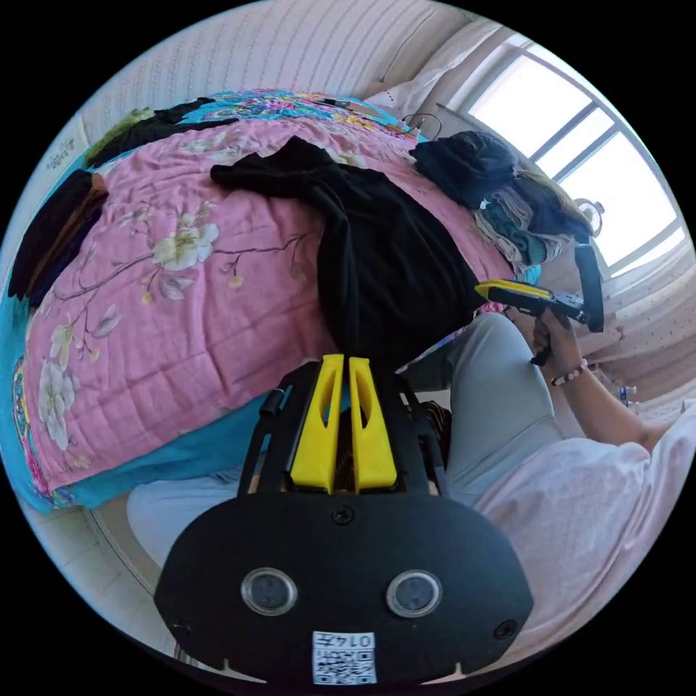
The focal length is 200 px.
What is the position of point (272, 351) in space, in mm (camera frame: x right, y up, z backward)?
(-90, 4, -224)

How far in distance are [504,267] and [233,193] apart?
0.753m

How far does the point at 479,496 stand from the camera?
0.196m

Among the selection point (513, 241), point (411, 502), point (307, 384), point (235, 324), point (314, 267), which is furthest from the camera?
point (513, 241)

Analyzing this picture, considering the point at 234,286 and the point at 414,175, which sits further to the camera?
the point at 414,175

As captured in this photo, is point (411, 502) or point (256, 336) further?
point (256, 336)

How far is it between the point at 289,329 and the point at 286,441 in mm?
183

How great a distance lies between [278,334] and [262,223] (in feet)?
0.607

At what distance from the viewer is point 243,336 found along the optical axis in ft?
0.699

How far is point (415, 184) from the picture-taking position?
1.526 ft

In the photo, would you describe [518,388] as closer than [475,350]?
Yes

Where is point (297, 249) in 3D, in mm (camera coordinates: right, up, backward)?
(-77, 150, -262)

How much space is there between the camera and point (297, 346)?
9.32 inches

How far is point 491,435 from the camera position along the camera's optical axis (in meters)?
0.262

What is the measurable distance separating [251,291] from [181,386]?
0.451ft

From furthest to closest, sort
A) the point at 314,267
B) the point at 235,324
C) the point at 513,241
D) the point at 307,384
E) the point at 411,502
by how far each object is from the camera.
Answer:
the point at 513,241 > the point at 314,267 > the point at 235,324 > the point at 307,384 > the point at 411,502

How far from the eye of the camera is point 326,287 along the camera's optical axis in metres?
0.247

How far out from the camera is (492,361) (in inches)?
13.79

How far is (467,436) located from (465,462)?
0.048 m

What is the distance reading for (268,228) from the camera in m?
0.257

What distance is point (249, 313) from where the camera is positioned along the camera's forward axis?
22.0 cm

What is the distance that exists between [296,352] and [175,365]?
142 mm

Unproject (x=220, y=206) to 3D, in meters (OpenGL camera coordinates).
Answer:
(-0.213, 0.240, -0.237)
